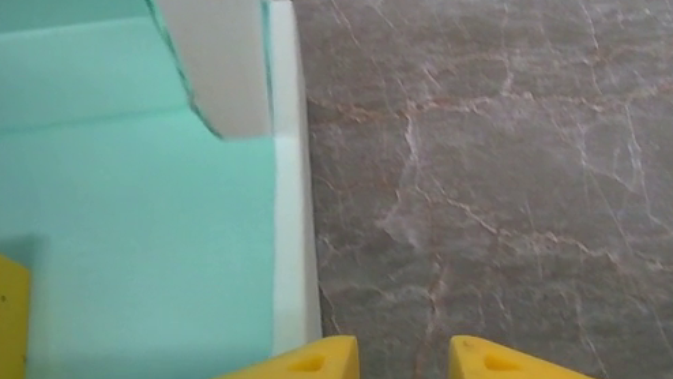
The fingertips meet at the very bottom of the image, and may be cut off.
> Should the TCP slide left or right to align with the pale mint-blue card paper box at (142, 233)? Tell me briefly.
Left, that's it.
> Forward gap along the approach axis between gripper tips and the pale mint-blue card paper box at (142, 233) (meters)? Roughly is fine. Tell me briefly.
Roughly 0.06 m.
